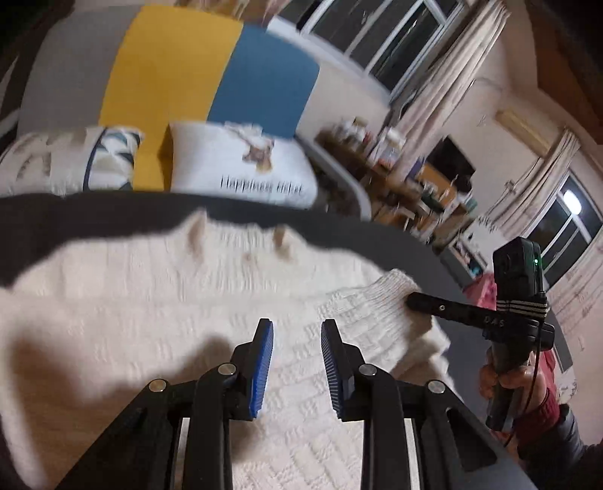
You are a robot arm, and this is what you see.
Question: how far away is the surface at (239,369) from the camera in this shot
Round it.
Answer: 8 cm.

Question: Which is closest to the camera between the surface at (246,99) and the surface at (358,151)?
Answer: The surface at (246,99).

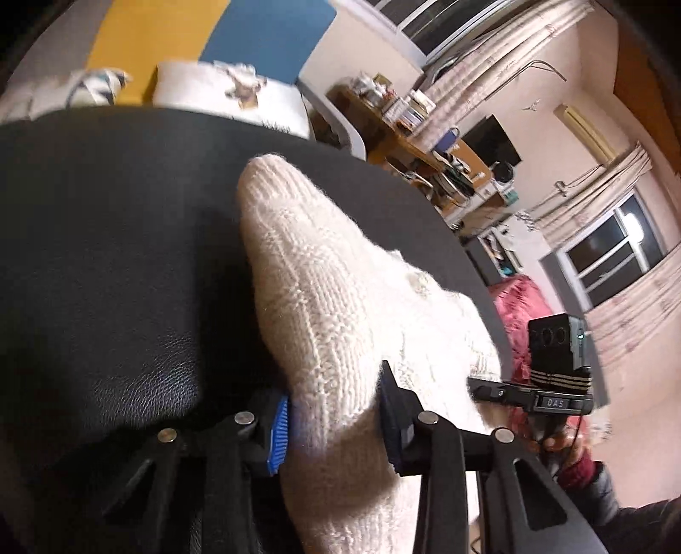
Question: how far away is the surface at (493,279) from the camera in this shot
Round it.
Answer: 226 cm.

Question: Which is closest to the camera between the surface at (389,180) and the surface at (483,169)?
Answer: The surface at (389,180).

